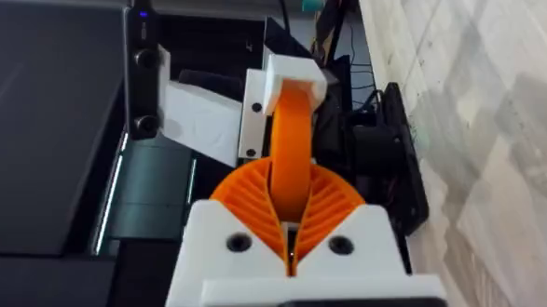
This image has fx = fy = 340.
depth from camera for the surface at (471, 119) 290 millimeters
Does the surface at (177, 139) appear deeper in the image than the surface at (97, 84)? no
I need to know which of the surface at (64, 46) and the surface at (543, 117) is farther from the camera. the surface at (64, 46)
